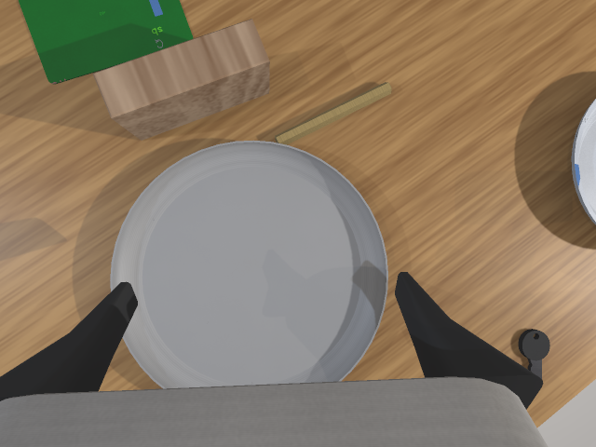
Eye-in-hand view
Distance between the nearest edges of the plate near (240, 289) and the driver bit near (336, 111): 0.5cm
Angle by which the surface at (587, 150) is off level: 0°
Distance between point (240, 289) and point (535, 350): 18.9cm
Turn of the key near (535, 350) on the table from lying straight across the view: 80°
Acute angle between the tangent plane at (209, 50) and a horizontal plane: 0°
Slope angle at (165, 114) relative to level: 90°
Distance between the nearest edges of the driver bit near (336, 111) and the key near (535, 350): 17.3cm
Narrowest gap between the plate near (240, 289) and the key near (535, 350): 9.7cm
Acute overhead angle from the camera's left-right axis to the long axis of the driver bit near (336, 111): 27°
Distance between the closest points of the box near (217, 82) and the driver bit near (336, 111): 2.5cm
